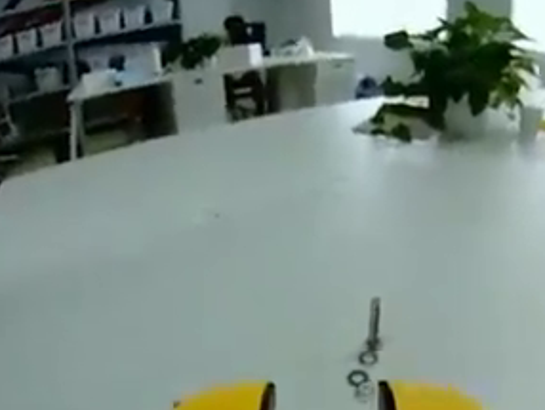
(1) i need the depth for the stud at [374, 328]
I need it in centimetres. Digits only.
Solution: 35.7
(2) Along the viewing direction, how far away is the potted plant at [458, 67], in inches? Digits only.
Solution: 33.5
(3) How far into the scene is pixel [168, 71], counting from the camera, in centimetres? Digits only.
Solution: 323.4
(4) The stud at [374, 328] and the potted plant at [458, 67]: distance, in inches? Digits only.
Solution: 29.5
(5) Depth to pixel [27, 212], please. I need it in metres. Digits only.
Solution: 0.763
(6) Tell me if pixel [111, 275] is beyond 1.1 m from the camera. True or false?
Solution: False
